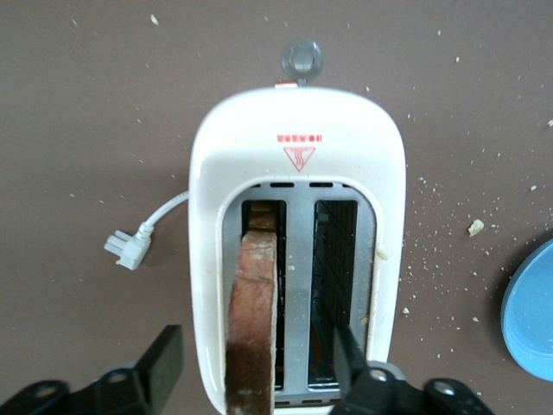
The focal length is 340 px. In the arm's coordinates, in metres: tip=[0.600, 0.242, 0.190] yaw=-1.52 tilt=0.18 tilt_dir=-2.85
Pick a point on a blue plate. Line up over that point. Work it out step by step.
Blue plate: at (527, 307)
Where the gripper would land: (258, 337)
Gap right in the picture ≈ 0.308 m
Gap up in the picture ≈ -0.112 m (measured parallel to the ground, though from here the point appears above the landing spot)
Picture right, in the arm's axes = (cos(yaw), sin(yaw)) = (cos(-1.52), sin(-1.52)) = (0.051, -0.999)
Picture up, in the arm's axes = (-sin(yaw), cos(yaw)) = (0.999, 0.051)
Move = gap right × picture right + gap up × picture up = 0.308 × (0.051, -0.999) + (-0.112) × (0.999, 0.051) = (-0.096, -0.313) m
New position = tip + move = (0.600, 0.242) + (-0.096, -0.313) = (0.504, -0.071) m
Distance to move = √((-0.096)² + (-0.313)²) = 0.327 m
Lined up already (within 0.02 m)? 0.327 ≥ 0.02, so no
